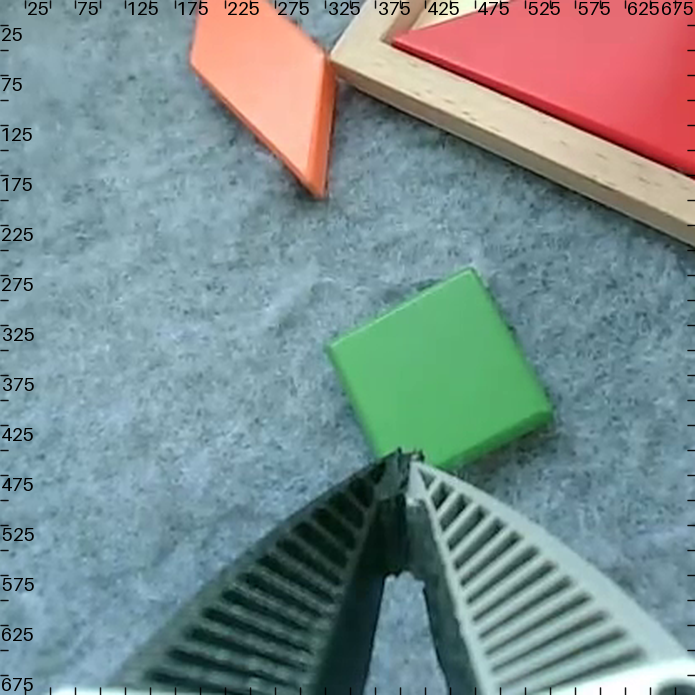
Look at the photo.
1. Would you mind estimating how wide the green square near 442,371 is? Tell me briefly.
roughly 0.036 meters
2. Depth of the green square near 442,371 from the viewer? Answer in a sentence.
It's about 0.151 meters away.
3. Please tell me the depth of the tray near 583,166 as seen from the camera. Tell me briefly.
Maybe 0.160 meters.
